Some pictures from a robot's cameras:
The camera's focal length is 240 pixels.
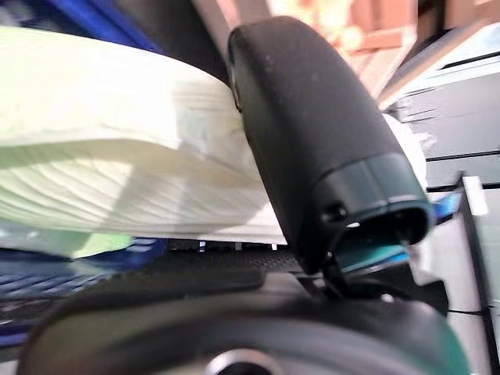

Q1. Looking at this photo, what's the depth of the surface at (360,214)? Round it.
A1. Roughly 5 centimetres

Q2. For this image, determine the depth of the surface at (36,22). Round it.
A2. Roughly 23 centimetres

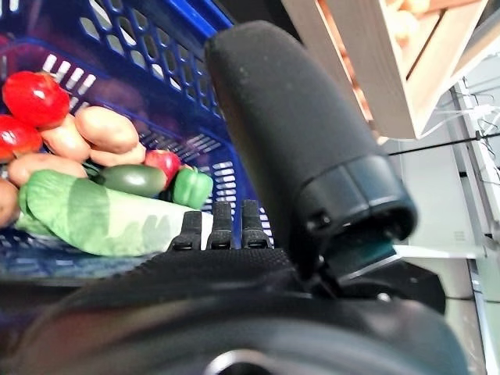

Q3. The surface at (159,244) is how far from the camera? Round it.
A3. Roughly 35 centimetres

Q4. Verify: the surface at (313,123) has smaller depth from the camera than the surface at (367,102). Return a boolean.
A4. True

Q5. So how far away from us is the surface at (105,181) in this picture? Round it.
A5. Roughly 37 centimetres

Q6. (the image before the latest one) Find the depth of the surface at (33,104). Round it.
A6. Roughly 9 centimetres

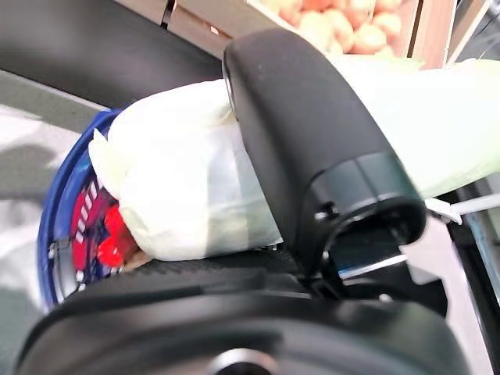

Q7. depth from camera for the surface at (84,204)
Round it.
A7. Roughly 23 centimetres

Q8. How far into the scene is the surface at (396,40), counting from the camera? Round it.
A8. Roughly 47 centimetres

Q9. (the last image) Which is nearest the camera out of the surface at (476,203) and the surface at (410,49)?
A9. The surface at (410,49)

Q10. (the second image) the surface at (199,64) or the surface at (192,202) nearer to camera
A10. The surface at (199,64)

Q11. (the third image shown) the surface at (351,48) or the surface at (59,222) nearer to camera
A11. The surface at (59,222)

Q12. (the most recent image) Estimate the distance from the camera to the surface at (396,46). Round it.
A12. Roughly 47 centimetres

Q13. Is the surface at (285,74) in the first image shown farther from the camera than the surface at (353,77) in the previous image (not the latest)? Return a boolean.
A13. False

